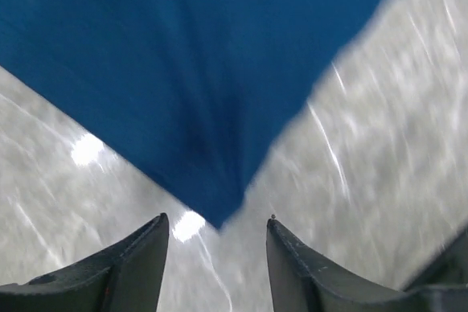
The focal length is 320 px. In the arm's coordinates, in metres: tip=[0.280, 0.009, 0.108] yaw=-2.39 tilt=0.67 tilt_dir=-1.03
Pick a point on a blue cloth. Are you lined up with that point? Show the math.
Blue cloth: pixel (188, 81)
Spot straight below the gripper: (202, 182)
Offset right in the image: about -0.010 m
Offset up in the image: about 0.074 m
Image right, in the arm's axes = (cos(yaw), sin(yaw)) = (cos(-2.39), sin(-2.39)) = (-0.731, -0.683)
Image up, in the arm's axes = (-sin(yaw), cos(yaw)) = (0.683, -0.731)
Move = offset right * image right + offset up * image up = -0.010 * (-0.731, -0.683) + 0.074 * (0.683, -0.731) = (0.058, -0.047) m
Target = tip + move = (0.280, 0.009) + (0.058, -0.047) = (0.338, -0.038) m
Distance to move = sqrt(0.058^2 + (-0.047)^2) = 0.075 m
Lined up (within 0.02 m)? 0.075 >= 0.02, so no
